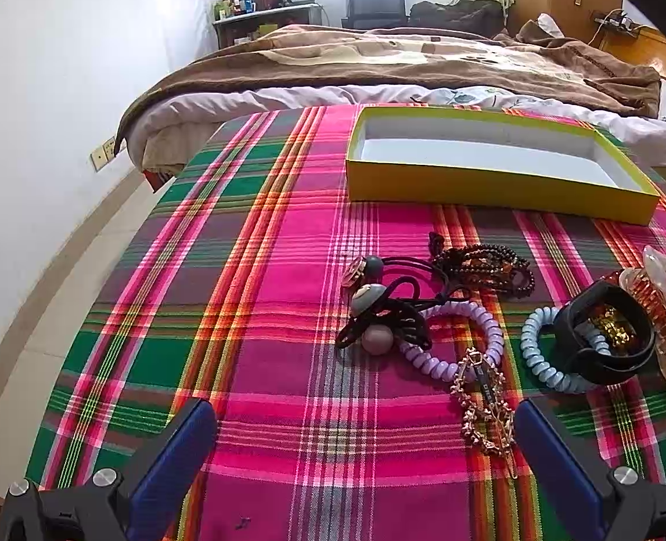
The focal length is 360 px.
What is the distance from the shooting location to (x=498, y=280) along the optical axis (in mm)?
193

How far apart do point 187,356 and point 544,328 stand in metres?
0.198

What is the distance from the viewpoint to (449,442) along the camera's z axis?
0.133 metres

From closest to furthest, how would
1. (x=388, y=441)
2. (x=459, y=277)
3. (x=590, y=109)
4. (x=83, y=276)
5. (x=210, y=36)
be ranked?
(x=388, y=441) → (x=459, y=277) → (x=590, y=109) → (x=83, y=276) → (x=210, y=36)

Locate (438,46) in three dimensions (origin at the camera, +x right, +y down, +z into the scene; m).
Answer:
(0.395, -0.913, 1.186)

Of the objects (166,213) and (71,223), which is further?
(71,223)

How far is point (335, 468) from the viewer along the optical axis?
13.1 centimetres

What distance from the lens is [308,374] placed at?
167 millimetres

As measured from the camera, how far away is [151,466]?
0.230 feet

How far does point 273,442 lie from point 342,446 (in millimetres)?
31

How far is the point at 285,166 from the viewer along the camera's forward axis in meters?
0.334

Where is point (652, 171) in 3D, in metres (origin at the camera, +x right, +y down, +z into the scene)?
(0.413, -0.143, 0.314)

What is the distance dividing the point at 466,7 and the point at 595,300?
2788mm

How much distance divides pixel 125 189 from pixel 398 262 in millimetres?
1656

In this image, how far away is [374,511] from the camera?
11.5 cm

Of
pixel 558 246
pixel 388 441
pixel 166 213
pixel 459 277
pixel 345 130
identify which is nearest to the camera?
pixel 388 441

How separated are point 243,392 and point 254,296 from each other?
0.064 meters

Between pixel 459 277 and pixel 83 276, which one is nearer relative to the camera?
pixel 459 277

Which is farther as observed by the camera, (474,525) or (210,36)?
(210,36)

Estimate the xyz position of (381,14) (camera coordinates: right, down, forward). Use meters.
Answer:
(0.311, -1.964, 2.199)

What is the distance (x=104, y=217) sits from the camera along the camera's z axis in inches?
52.50

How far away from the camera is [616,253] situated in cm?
20.9

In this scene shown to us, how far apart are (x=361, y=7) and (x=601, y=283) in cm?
286.8
